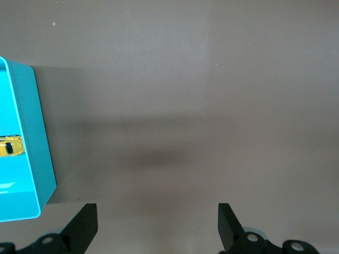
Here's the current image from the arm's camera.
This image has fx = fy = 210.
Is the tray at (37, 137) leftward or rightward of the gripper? left
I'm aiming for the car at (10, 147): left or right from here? left
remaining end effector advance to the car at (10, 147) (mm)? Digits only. 282
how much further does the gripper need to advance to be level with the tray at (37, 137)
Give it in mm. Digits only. 270
